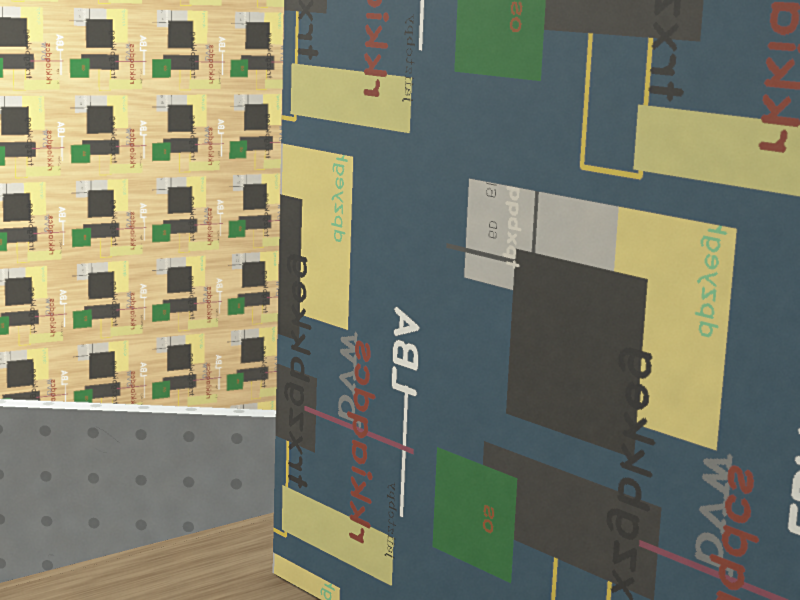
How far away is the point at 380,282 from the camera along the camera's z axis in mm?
367

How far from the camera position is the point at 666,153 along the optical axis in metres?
0.294

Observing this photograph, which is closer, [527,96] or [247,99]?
[527,96]

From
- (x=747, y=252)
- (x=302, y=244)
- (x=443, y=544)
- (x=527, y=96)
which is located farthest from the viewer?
(x=302, y=244)

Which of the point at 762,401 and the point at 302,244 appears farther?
the point at 302,244

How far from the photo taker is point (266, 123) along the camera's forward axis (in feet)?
9.486

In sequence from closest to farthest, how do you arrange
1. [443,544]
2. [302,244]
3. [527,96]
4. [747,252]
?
[747,252] → [527,96] → [443,544] → [302,244]

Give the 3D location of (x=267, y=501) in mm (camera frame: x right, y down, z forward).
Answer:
(-116, 176, 1262)

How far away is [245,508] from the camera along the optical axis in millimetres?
1264

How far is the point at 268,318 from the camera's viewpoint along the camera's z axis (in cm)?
298.6

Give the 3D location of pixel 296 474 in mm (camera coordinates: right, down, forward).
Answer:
(-29, 49, 405)

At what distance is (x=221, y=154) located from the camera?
2858 mm

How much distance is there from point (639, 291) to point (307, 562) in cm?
14.8

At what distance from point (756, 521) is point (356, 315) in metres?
0.127

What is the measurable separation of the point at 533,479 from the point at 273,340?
2686 mm

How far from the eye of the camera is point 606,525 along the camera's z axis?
0.318 m

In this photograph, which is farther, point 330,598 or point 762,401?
point 330,598

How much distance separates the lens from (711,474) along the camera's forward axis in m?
0.295

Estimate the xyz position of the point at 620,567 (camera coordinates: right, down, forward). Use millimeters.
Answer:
(48, 59, 316)

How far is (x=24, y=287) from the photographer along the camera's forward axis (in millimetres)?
2721

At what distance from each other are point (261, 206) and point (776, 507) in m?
2.675

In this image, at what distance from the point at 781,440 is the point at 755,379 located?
0.042 feet

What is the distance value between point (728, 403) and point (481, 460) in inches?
2.97
